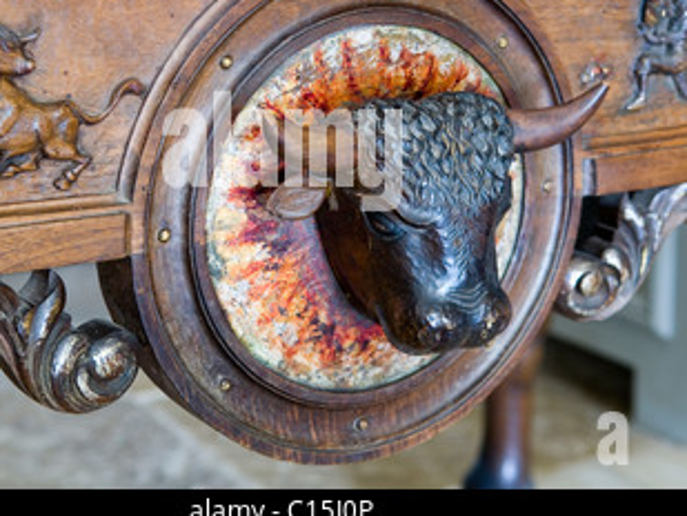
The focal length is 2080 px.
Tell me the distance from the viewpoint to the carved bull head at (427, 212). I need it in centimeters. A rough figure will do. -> 118 centimeters.
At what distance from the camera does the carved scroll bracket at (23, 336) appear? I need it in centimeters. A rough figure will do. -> 119 centimeters.
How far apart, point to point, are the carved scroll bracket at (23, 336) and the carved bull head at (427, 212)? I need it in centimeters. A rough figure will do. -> 24 centimeters.
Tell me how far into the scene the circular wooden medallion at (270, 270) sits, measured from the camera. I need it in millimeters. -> 1237 millimeters.
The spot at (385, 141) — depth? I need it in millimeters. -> 1184 millimeters.
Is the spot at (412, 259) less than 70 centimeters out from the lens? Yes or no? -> No.
